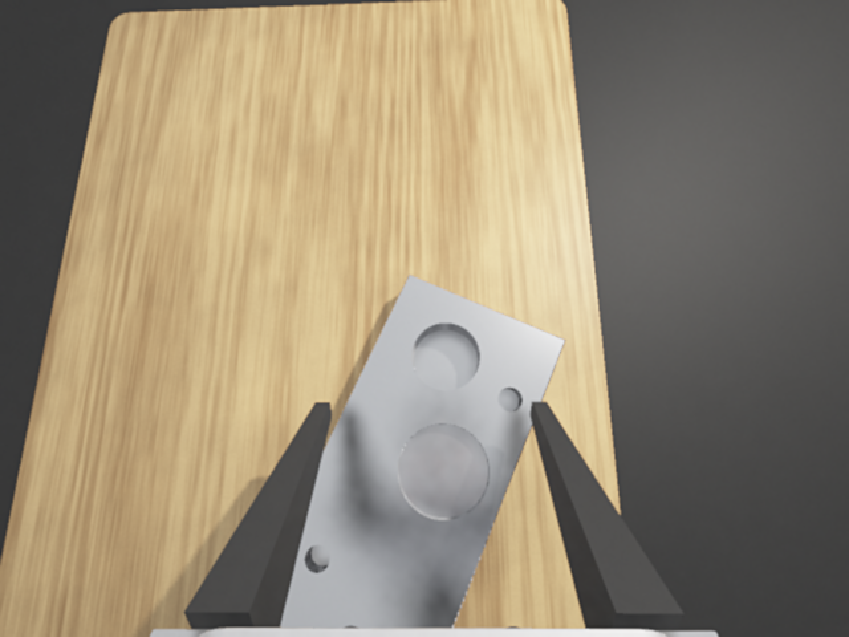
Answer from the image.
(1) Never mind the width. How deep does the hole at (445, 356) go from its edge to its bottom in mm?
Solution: 16 mm
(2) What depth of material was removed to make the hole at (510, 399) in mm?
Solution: 10 mm
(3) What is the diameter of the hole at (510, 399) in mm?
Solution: 11 mm
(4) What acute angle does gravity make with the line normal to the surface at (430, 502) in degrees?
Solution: 0 degrees
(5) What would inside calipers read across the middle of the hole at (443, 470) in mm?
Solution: 41 mm
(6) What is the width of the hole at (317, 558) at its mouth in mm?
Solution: 11 mm
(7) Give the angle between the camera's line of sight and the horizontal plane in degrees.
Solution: 76 degrees
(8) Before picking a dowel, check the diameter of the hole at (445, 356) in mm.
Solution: 32 mm
